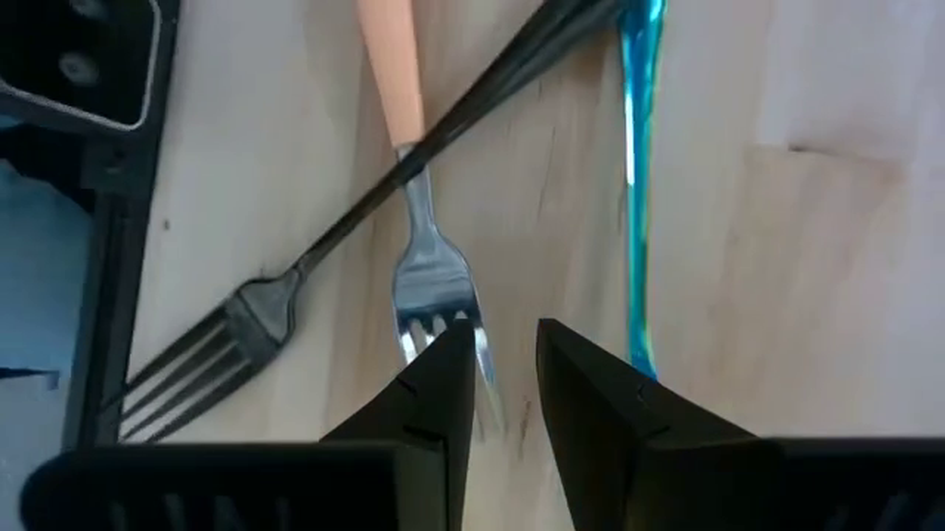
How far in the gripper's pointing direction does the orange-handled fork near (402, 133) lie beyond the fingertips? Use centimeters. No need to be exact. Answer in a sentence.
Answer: Projected onto the approach axis, the distance from the fingertips to the orange-handled fork near (402, 133) comes to 5 centimeters.
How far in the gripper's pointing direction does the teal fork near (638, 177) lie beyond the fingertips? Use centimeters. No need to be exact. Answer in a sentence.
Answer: Projected onto the approach axis, the distance from the fingertips to the teal fork near (638, 177) comes to 5 centimeters.
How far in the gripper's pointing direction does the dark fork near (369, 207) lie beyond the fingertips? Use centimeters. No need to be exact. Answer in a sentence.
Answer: Projected onto the approach axis, the distance from the fingertips to the dark fork near (369, 207) comes to 5 centimeters.
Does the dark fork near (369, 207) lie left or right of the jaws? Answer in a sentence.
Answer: The side of the gripper that the dark fork near (369, 207) is on is the left.
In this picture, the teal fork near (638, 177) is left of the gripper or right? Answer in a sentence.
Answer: In this image, the teal fork near (638, 177) sits on the gripper's right.
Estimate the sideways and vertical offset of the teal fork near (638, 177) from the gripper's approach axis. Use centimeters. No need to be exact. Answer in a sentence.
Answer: The alignment correction needed for the teal fork near (638, 177) in the tool frame is 4 centimeters right and 3 centimeters up.
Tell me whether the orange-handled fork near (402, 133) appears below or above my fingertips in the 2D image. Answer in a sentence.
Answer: In the 2D image, the orange-handled fork near (402, 133) is above the fingertips.
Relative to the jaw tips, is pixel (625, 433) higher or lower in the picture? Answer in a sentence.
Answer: In the picture, pixel (625, 433) appears lower than the jaw tips.
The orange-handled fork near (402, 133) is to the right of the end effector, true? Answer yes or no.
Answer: no
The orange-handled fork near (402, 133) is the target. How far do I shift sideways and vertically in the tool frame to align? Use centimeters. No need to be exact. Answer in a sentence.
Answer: The in-plane displacement from the gripper axis to the orange-handled fork near (402, 133) amounts to 3 centimeters left and 4 centimeters up.
